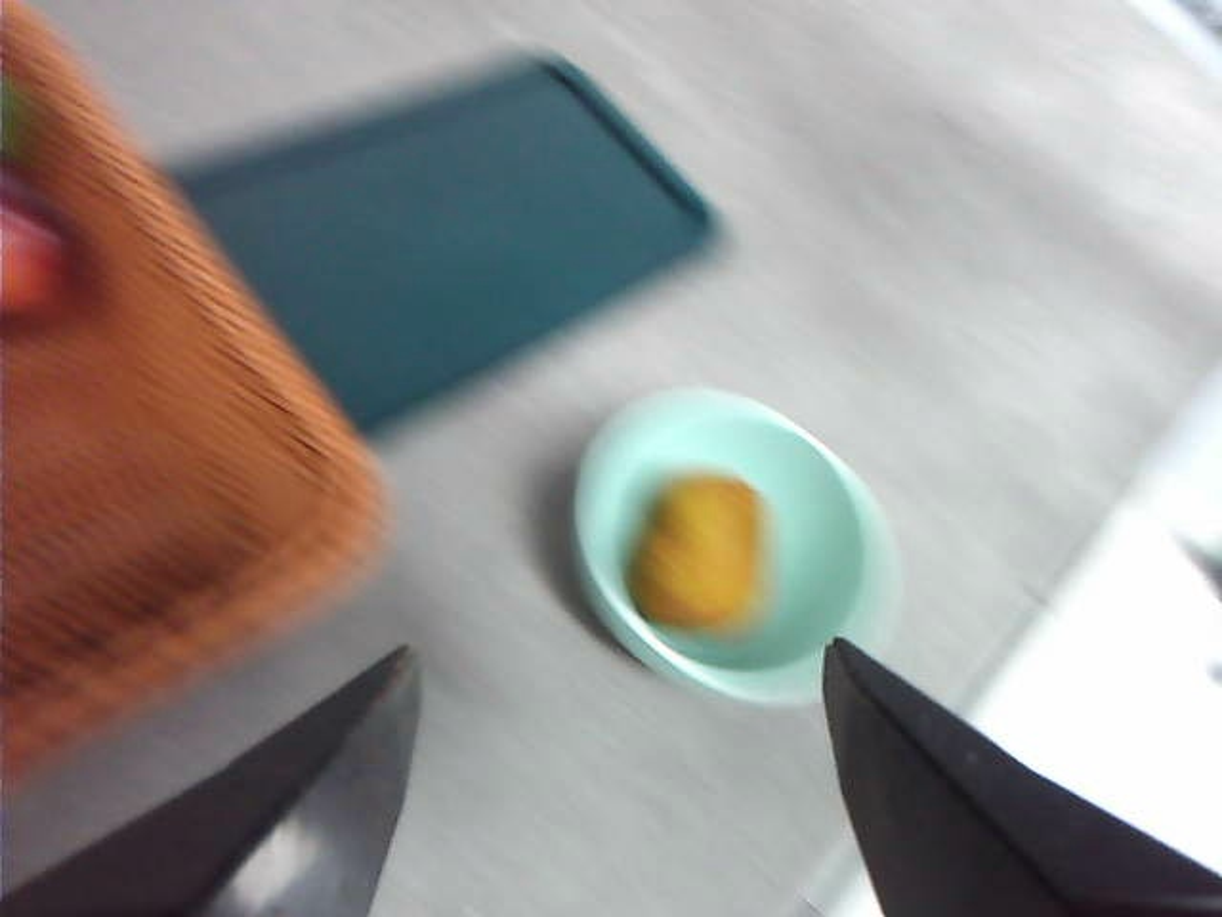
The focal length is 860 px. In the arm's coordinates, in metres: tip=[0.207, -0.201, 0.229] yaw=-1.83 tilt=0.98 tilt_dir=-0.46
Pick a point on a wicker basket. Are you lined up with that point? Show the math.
Wicker basket: pixel (193, 491)
Spot straight below the gripper: (460, 885)
Offset right in the picture: about -0.110 m
Offset up in the picture: about 0.123 m
Picture right, in the arm's axes = (cos(yaw), sin(yaw)) = (cos(-1.83), sin(-1.83)) = (-0.256, -0.967)
Picture up, in the arm's axes = (-sin(yaw), cos(yaw)) = (0.967, -0.256)
Move = offset right * picture right + offset up * picture up = -0.110 * (-0.256, -0.967) + 0.123 * (0.967, -0.256) = (0.147, 0.075) m
New position = tip + move = (0.207, -0.201) + (0.147, 0.075) = (0.354, -0.126) m
Length of the move = sqrt(0.147^2 + 0.075^2) = 0.165 m
Lined up (within 0.02 m)? 0.165 >= 0.02, so no
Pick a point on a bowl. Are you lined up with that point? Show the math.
Bowl: pixel (833, 568)
Spot straight below the gripper: (460, 885)
Offset right in the picture: about 0.136 m
Offset up in the picture: about 0.117 m
Picture right, in the arm's axes = (cos(yaw), sin(yaw)) = (cos(-1.83), sin(-1.83)) = (-0.256, -0.967)
Picture up, in the arm's axes = (-sin(yaw), cos(yaw)) = (0.967, -0.256)
Move = offset right * picture right + offset up * picture up = 0.136 * (-0.256, -0.967) + 0.117 * (0.967, -0.256) = (0.078, -0.161) m
New position = tip + move = (0.207, -0.201) + (0.078, -0.161) = (0.285, -0.362) m
Length of the move = sqrt(0.078^2 + (-0.161)^2) = 0.179 m
Lined up (within 0.02 m)? 0.179 >= 0.02, so no
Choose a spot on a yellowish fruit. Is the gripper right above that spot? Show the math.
Yellowish fruit: pixel (697, 564)
Spot straight below the gripper: (460, 885)
Offset right in the picture: about 0.072 m
Offset up in the picture: about 0.104 m
Picture right, in the arm's axes = (cos(yaw), sin(yaw)) = (cos(-1.83), sin(-1.83)) = (-0.256, -0.967)
Picture up, in the arm's axes = (-sin(yaw), cos(yaw)) = (0.967, -0.256)
Move = offset right * picture right + offset up * picture up = 0.072 * (-0.256, -0.967) + 0.104 * (0.967, -0.256) = (0.082, -0.096) m
New position = tip + move = (0.207, -0.201) + (0.082, -0.096) = (0.289, -0.297) m
Length of the move = sqrt(0.082^2 + (-0.096)^2) = 0.126 m
Lined up (within 0.02 m)? 0.126 >= 0.02, so no
